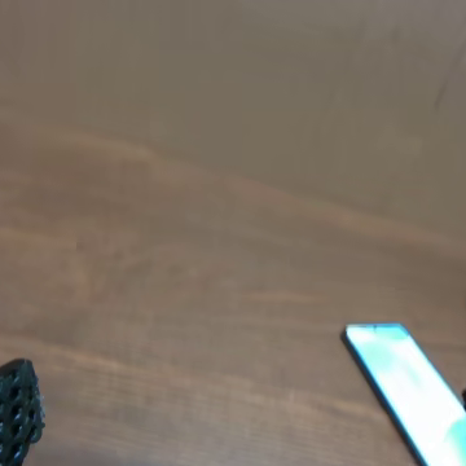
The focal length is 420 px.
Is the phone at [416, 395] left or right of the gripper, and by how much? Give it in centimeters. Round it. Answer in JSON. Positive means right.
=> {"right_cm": 14}
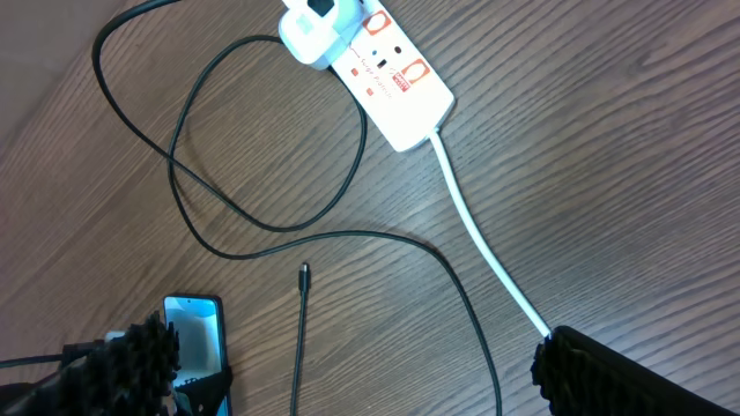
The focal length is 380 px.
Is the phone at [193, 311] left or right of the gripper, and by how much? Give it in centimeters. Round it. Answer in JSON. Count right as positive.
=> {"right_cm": -19}
